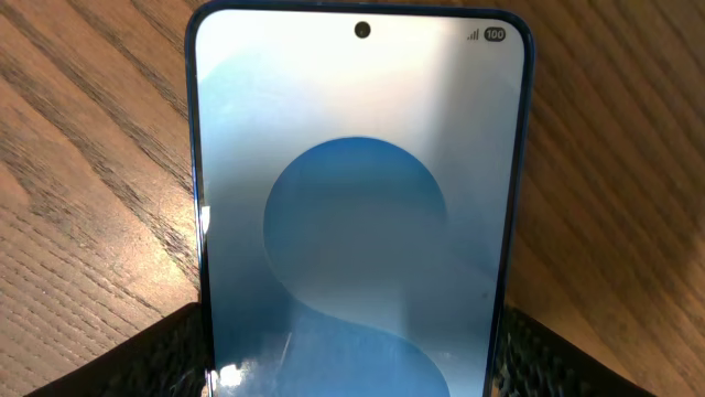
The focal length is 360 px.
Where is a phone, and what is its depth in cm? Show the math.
Pixel: (358, 99)
Opposite edges: (195, 198), (515, 202)
Apparent span = sqrt((515 - 195)^2 + (202 - 198)^2) = 320 px
Actual span: about 7.6 cm
Depth = focal length * actual span / apparent span = 360 * 7.6 / 320 = 8.6 cm
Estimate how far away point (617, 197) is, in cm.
9.5
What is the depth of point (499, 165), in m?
0.084
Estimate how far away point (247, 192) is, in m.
0.083
